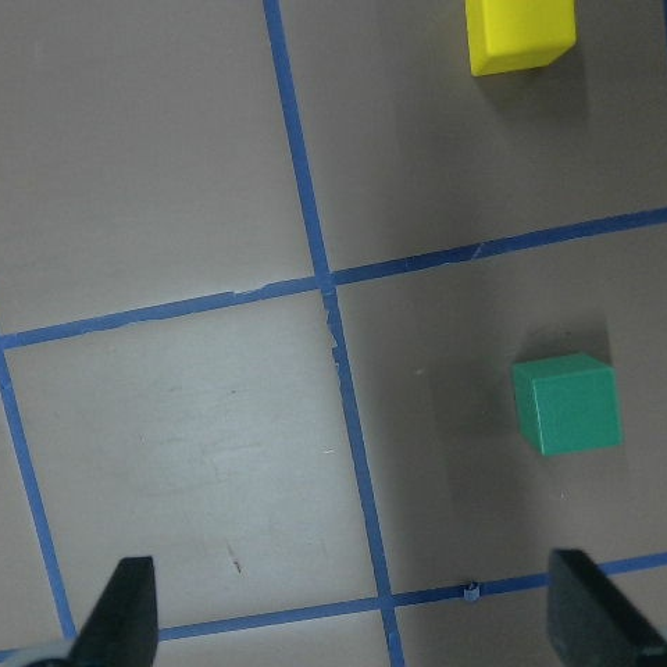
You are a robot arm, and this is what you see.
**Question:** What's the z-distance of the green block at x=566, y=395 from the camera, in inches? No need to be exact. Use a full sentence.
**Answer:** In this image, the depth of the green block at x=566, y=395 is roughly 15 inches.

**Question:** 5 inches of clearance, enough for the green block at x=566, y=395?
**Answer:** Yep.

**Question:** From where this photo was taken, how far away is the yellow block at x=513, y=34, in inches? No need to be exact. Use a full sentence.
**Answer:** In camera coordinates, the yellow block at x=513, y=34 has a depth of 14 inches.

